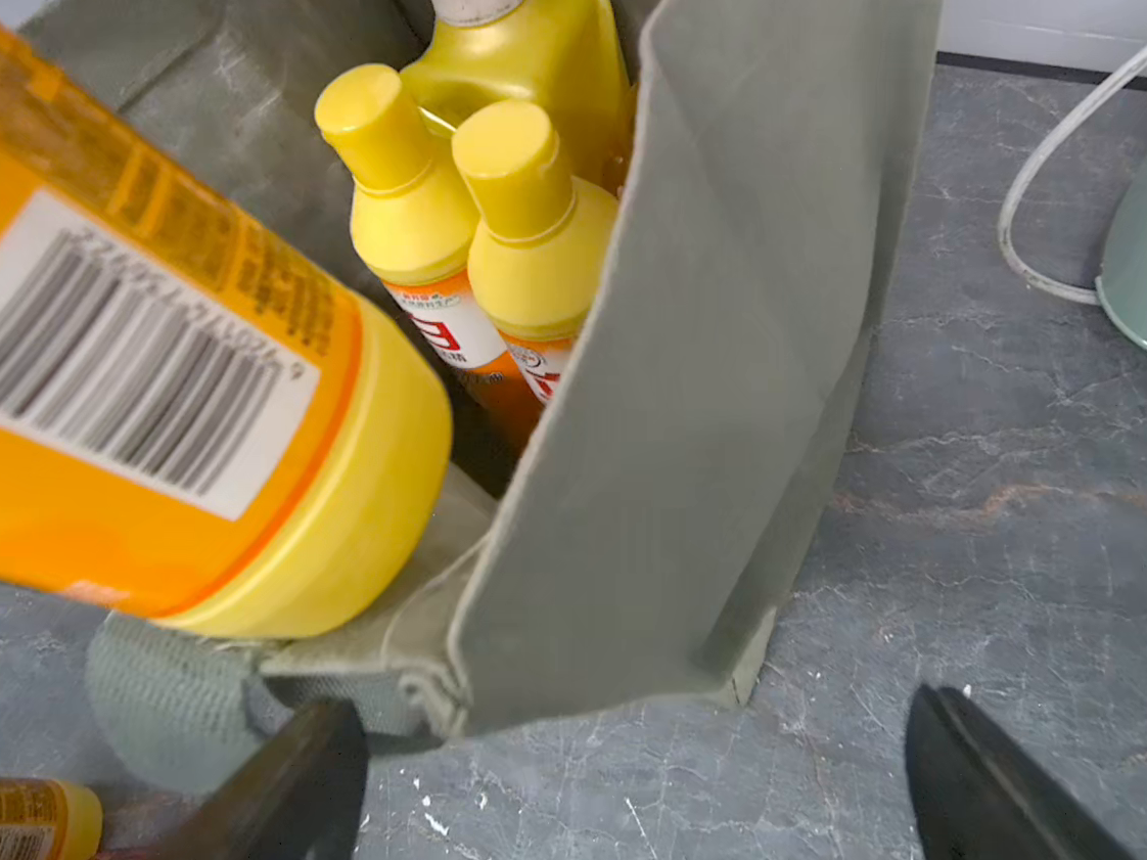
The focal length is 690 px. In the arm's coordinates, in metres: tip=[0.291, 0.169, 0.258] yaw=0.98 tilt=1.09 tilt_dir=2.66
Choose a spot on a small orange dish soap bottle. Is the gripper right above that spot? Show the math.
Small orange dish soap bottle: pixel (23, 359)
Where the gripper would land: (746, 816)
Error right in the picture ≈ -0.061 m
Error up in the picture ≈ 0.028 m
Picture right, in the arm's axes = (cos(yaw), sin(yaw)) = (cos(0.98), sin(0.98)) = (0.557, 0.830)
Picture up, in the arm's axes = (-sin(yaw), cos(yaw)) = (-0.830, 0.557)
Move = error right × picture right + error up × picture up = -0.061 × (0.557, 0.830) + 0.028 × (-0.830, 0.557) = (-0.057, -0.035) m
Goal = tip + move = (0.291, 0.169) + (-0.057, -0.035) = (0.234, 0.134) m
Length of the move = √((-0.057)² + (-0.035)²) = 0.067 m
Lined up (within 0.02 m)? 0.067 ≥ 0.02, so no
